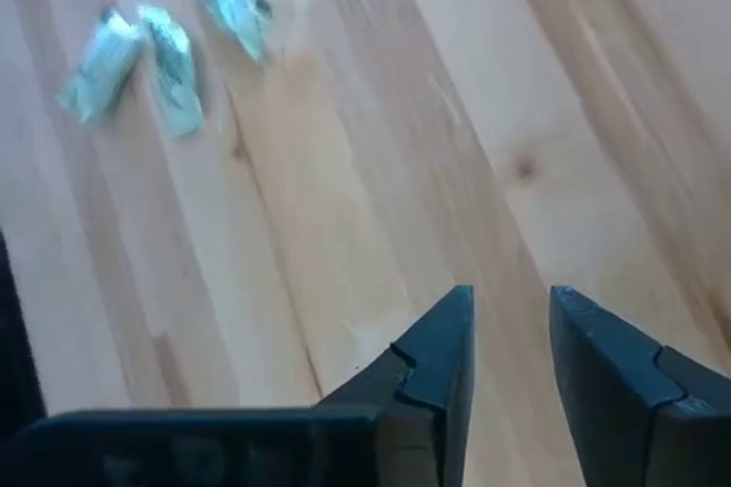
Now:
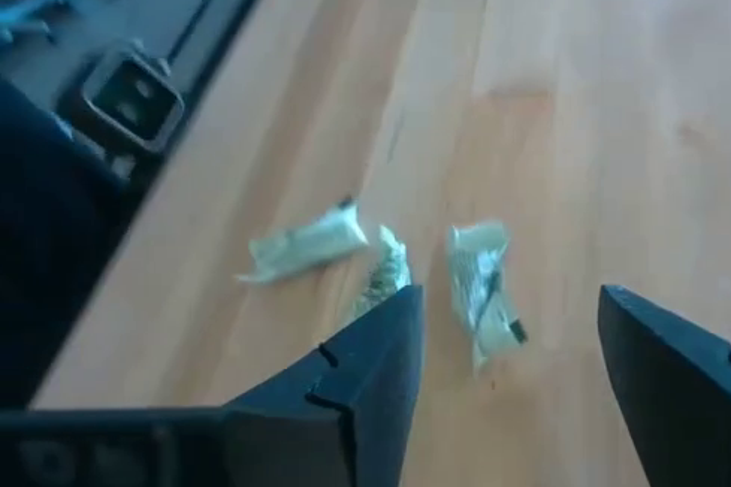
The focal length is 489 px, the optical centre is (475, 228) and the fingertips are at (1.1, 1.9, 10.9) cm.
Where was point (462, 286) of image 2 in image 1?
[215, 6]
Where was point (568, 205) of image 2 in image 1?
out of view
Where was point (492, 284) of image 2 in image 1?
out of view
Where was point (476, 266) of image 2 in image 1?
out of view
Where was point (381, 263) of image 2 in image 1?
[155, 39]
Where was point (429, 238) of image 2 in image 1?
[187, 3]
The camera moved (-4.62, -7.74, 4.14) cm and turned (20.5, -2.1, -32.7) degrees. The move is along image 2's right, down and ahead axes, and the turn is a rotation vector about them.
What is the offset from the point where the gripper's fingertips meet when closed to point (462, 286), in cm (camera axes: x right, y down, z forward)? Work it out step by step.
In image 1: (215, 6)
Lens distortion: small
With the camera's turn undone = (215, 6) rotated by (-20.5, 2.1, 32.7) degrees = (361, 105)
Shift in y = 105 - 286 = -181 px
Pixels from centre = 105 - 228 = -123 px
Depth = (focal length × move down - pixels from centre × move ahead) / shift = (489 × (-7.74) - (-123) × 4.14) / (-181) = (-3784.86 - (-509.22)) / (-181) = -3275.64 / (-181) = 18.1 cm
Right of the camera = (x - centre x) × depth / focal length = (462 - 475) × 18.1 / 489 = -0.5 cm
Down from the camera = (y - centre y) × depth / focal length = (286 - 228) × 18.1 / 489 = 2.1 cm
Offset = (right, down, depth) - fingertips = (-0.5, 2.1, 18.1) - (1.1, 1.9, 10.9) = (-1.6, 0.2, 7.2) cm
Between the fingers? no
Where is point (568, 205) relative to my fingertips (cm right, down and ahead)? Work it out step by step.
In image 1: out of view, so can't triangulate
Depth by eye ≈ 18.9 cm
Right of the camera = (x - centre x) × depth / focal length = (568 - 475) × 18.9 / 489 = 3.6 cm
Down from the camera = (y - centre y) × depth / focal length = (205 - 228) × 18.9 / 489 = -0.9 cm
Offset = (right, down, depth) - fingertips = (3.6, -0.9, 18.9) - (1.1, 1.9, 10.9) = (2.5, -2.8, 8.0) cm
Between the fingers? no
